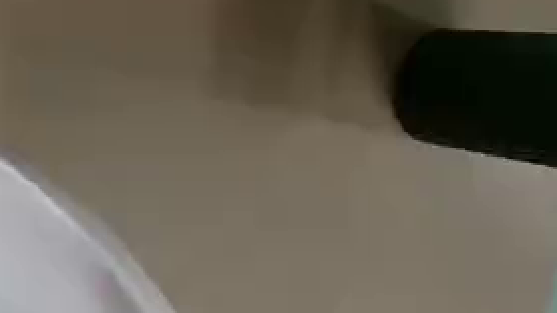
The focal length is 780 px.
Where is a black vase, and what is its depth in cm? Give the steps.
Position in the image: (543, 99)
Endpoints: (513, 158), (533, 35)
Size in pixels = √((533 − 513)² + (158 − 35)²) = 125 px
Actual size ≈ 8.8 cm
Distance from the camera = focal length × actual size ÷ size in pixels = 780 × 8.8 ÷ 125 = 54.9 cm
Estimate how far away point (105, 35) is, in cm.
46.8
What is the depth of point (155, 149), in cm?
51.0
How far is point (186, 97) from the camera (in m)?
0.514
